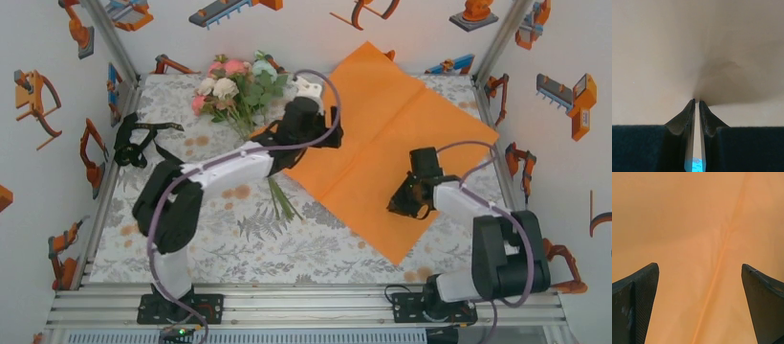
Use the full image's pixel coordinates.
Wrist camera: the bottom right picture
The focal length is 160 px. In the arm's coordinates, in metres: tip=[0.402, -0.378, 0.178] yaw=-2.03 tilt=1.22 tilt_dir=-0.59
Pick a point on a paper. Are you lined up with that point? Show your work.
Paper: at (703, 210)
Going straight down, the gripper lands at: (673, 282)
Error right in the picture ~ 0.054 m
Error up in the picture ~ 0.152 m
Picture right, in the arm's axes = (cos(yaw), sin(yaw)) = (cos(-2.03), sin(-2.03)) = (-0.443, -0.896)
Picture up, in the arm's axes = (-sin(yaw), cos(yaw)) = (0.896, -0.443)
Move = error right * picture right + error up * picture up = 0.054 * (-0.443, -0.896) + 0.152 * (0.896, -0.443) = (0.112, -0.116) m
New position = tip + move = (0.402, -0.378) + (0.112, -0.116) = (0.514, -0.494) m
Distance to move = sqrt(0.112**2 + (-0.116)**2) = 0.161 m
Lined up (within 0.02 m)? 0.161 >= 0.02, so no
